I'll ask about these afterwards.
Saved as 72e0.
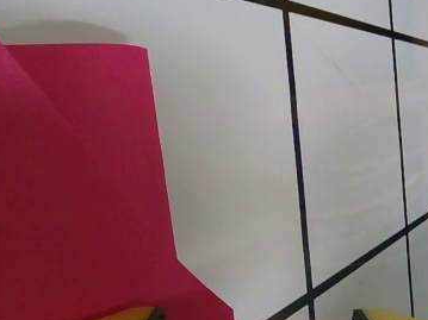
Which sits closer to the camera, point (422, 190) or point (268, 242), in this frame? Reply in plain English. In the comparison between point (422, 190) and point (268, 242), the closer to the camera is point (268, 242).
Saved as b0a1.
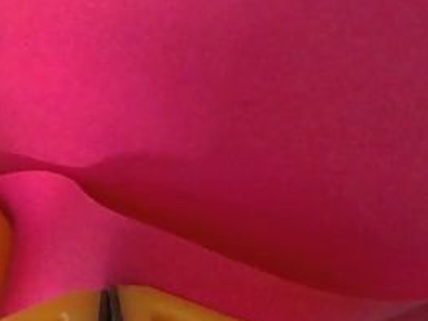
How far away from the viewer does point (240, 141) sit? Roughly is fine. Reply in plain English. The distance between the lens and point (240, 141) is 85 mm.
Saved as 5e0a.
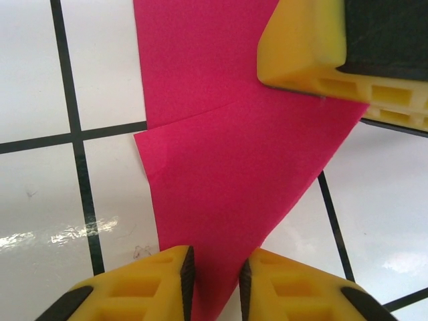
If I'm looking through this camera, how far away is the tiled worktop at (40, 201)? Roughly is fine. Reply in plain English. Relative to the camera, the tiled worktop at (40, 201) sits at a depth of 97 mm.
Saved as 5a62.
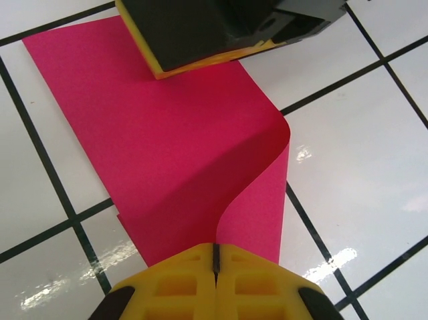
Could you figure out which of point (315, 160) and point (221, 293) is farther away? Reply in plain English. For point (315, 160) versus point (221, 293), the deeper object is point (315, 160).
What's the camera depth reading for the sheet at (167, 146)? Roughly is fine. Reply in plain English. The sheet at (167, 146) has a depth from the camera of 135 mm.
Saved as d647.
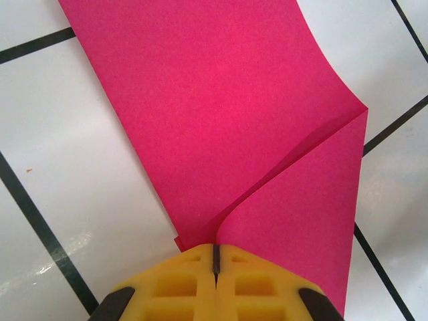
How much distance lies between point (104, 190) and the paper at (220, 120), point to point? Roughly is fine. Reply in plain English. The segment joining point (104, 190) and the paper at (220, 120) has a length of 50 mm.
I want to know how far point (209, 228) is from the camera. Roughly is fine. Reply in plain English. The picture puts point (209, 228) at a depth of 97 mm.
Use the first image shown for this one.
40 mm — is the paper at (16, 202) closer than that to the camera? no
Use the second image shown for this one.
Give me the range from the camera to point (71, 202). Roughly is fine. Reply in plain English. In camera coordinates, point (71, 202) has a depth of 106 mm.
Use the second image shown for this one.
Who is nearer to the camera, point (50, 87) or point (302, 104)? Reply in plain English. In the comparison between point (50, 87) and point (302, 104), the closer to the camera is point (302, 104).
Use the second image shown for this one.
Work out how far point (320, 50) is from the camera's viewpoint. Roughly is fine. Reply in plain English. Measured from the camera, point (320, 50) is 74 mm away.
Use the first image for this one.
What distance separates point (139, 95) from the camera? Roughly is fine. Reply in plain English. Along the camera's viewing axis, point (139, 95) is 102 mm out.
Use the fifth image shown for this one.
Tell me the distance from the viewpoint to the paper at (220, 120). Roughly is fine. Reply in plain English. The distance from the camera to the paper at (220, 120) comes out to 105 mm.
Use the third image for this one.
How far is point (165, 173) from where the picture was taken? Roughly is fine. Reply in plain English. Point (165, 173) lies at roughly 105 mm from the camera.
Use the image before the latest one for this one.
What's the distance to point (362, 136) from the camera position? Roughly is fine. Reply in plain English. The estimated depth of point (362, 136) from the camera is 152 mm.
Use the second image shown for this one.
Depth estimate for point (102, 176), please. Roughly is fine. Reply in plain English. Along the camera's viewing axis, point (102, 176) is 104 mm out.
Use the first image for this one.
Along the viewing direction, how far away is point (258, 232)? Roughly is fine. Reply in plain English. The z-distance from the camera to point (258, 232) is 141 mm.
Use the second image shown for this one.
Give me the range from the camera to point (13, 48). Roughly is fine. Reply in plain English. In camera coordinates, point (13, 48) has a depth of 108 mm.
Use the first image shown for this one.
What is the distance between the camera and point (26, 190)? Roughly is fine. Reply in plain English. In camera coordinates, point (26, 190) has a depth of 80 mm.
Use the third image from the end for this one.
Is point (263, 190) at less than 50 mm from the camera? no
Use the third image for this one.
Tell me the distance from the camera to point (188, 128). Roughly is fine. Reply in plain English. The picture puts point (188, 128) at a depth of 108 mm.
